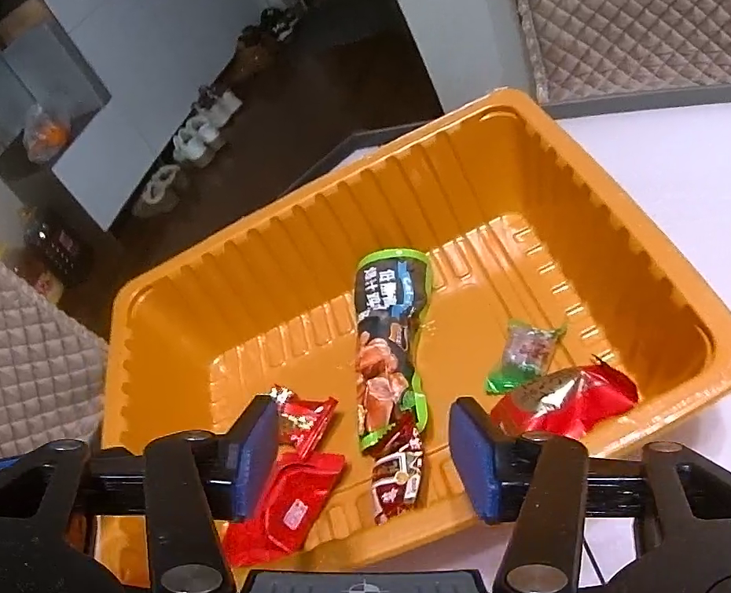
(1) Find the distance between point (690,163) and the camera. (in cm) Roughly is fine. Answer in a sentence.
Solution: From where the picture was taken, point (690,163) is about 31 cm away.
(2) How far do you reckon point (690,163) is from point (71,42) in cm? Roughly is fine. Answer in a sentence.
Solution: Going straight from point (690,163) to point (71,42) covers 208 cm.
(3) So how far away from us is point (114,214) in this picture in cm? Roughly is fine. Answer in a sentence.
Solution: Point (114,214) has a depth from the camera of 201 cm.
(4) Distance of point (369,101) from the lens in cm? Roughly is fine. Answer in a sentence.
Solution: Relative to the camera, point (369,101) sits at a depth of 198 cm.
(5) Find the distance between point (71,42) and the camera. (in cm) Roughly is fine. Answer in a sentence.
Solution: The range from the camera to point (71,42) is 176 cm.
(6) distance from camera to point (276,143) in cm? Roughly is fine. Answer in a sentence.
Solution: Point (276,143) sits 207 cm from the camera.
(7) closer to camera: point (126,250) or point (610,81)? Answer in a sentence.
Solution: Point (126,250) and point (610,81) differ in depth, and the closer of them is point (610,81).
